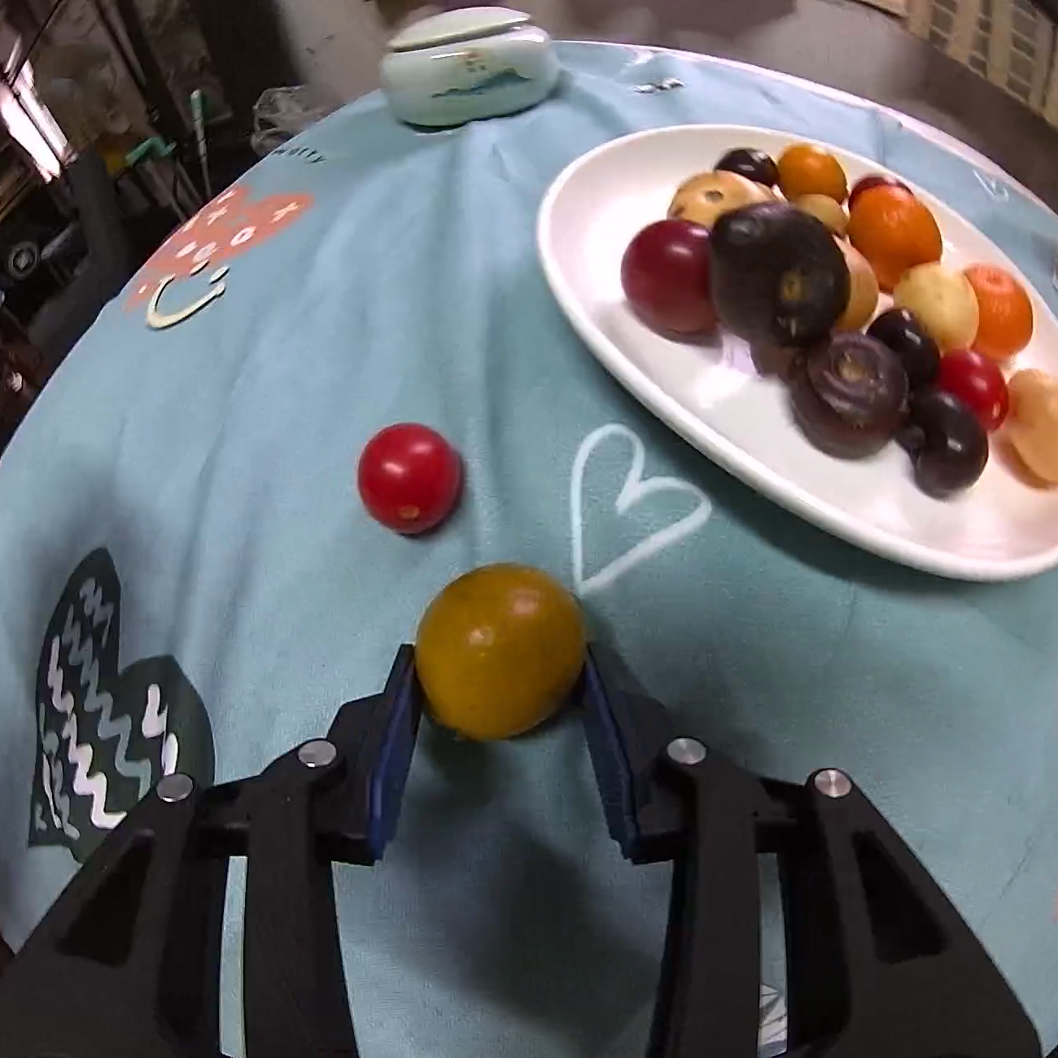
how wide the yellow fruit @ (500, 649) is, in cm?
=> About 3.8 centimeters.
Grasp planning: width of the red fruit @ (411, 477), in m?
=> About 0.031 meters.
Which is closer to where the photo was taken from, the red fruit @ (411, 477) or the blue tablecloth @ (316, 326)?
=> The red fruit.
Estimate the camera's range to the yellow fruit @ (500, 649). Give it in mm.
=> About 99 millimeters.
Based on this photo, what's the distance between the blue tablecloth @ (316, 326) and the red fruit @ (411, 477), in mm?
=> About 110 millimeters.
